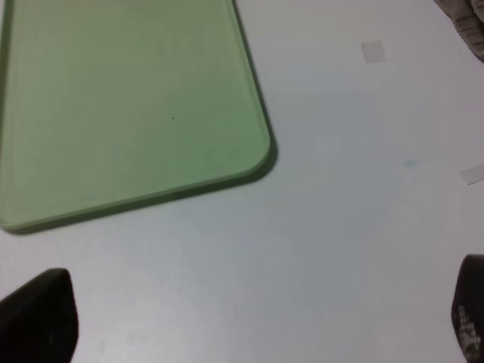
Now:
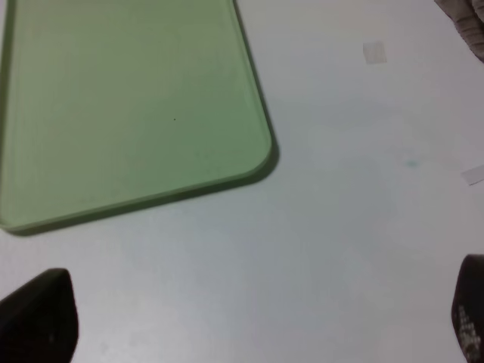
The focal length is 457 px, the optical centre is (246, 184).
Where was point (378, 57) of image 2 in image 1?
[377, 56]
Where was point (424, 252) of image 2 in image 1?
[423, 252]
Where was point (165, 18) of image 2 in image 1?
[164, 16]
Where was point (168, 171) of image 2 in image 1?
[166, 170]
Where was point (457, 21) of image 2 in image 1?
[456, 20]
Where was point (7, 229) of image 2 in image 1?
[5, 228]
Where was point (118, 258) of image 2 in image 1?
[116, 257]
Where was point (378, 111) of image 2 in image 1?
[377, 110]
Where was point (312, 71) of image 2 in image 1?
[311, 70]
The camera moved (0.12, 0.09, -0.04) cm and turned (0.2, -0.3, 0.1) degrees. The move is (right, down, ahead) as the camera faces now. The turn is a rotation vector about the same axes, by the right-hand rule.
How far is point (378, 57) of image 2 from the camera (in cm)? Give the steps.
In image 1: (377, 56)
Lens distortion: small
With the camera's turn undone = (377, 56) rotated by (-0.2, 0.3, -0.1) degrees = (379, 57)
Shift in x = 379 - 378 = 1 px, too small to triangulate
Estimated depth: about 45.5 cm
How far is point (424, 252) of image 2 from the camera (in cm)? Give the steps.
In image 1: (423, 252)
Lens distortion: small
With the camera's turn undone = (423, 252) rotated by (-0.2, 0.3, -0.1) degrees = (426, 253)
Shift in x = 426 - 424 = 2 px, too small to triangulate
Estimated depth: about 35.5 cm
